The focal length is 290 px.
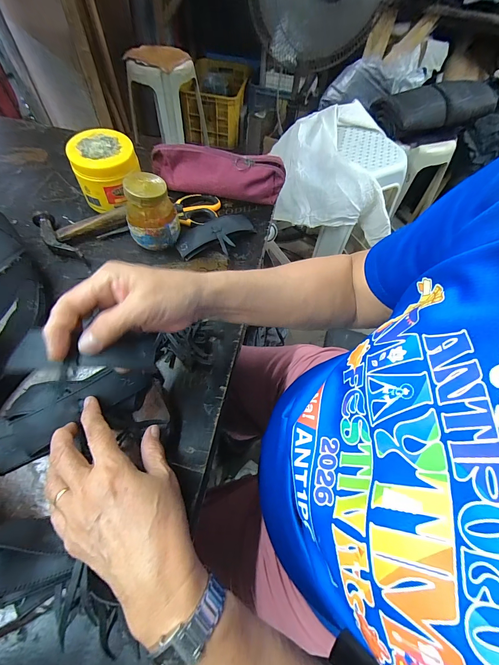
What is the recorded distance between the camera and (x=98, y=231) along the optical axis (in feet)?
1.492

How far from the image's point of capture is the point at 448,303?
19.0 centimetres

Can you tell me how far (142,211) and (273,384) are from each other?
1.111 ft

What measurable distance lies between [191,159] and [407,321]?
1.478 ft

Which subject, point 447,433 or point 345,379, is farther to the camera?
point 345,379

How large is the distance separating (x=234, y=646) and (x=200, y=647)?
0.024 m

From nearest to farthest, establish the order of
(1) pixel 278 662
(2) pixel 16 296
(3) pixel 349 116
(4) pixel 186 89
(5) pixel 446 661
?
(5) pixel 446 661
(1) pixel 278 662
(2) pixel 16 296
(3) pixel 349 116
(4) pixel 186 89

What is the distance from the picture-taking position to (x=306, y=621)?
33.7 centimetres

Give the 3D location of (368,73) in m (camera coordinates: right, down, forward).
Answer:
(0.469, -1.022, 1.161)

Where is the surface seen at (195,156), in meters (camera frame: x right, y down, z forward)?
(-0.089, -0.292, 0.489)

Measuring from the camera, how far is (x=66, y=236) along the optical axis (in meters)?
0.435

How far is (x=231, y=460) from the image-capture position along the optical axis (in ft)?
3.213

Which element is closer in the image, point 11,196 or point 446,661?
point 446,661

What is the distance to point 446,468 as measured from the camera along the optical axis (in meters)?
0.165

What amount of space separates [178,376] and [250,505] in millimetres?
253

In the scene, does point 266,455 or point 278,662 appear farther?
point 266,455

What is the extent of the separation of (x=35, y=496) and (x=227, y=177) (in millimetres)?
490

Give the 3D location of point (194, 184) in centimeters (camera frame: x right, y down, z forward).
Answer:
(-9.5, -25.8, 51.1)

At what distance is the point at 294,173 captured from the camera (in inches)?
36.79

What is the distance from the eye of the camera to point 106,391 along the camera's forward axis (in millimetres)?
296

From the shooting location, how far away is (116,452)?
0.791 feet

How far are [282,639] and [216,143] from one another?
2.316 meters

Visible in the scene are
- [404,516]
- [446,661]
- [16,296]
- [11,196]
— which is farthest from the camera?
[11,196]
